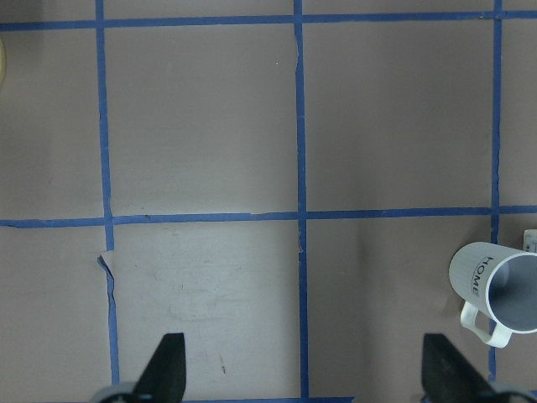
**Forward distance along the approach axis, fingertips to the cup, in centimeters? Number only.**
30.6

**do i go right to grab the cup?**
yes

